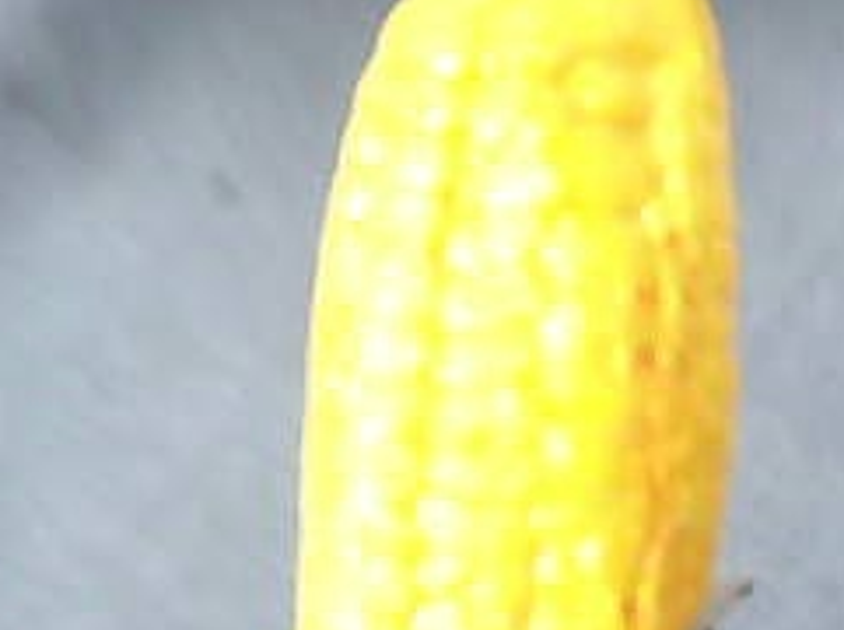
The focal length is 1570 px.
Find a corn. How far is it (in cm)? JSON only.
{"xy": [523, 362], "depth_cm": 11.3}
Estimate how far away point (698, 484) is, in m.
0.117
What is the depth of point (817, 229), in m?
0.343
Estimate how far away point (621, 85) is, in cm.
11.6
